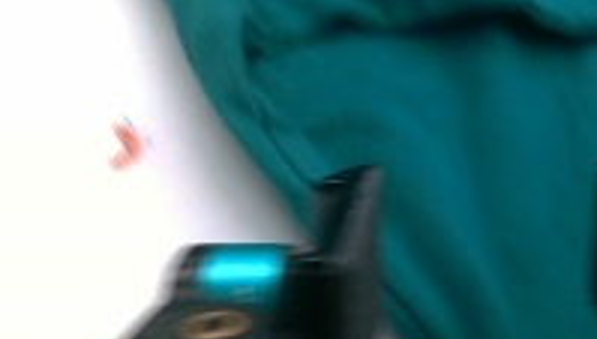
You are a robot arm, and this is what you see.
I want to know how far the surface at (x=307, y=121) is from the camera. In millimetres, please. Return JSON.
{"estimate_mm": 136}
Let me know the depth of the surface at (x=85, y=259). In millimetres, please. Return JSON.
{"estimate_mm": 133}
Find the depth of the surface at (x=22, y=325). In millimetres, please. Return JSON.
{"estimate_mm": 125}
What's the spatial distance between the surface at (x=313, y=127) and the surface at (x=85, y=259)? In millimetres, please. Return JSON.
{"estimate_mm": 50}
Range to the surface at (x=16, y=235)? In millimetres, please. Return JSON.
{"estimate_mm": 136}
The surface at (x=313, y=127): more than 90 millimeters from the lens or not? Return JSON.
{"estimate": true}
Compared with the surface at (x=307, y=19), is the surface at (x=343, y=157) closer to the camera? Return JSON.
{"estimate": true}
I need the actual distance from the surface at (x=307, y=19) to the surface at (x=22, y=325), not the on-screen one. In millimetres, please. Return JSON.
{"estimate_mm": 84}
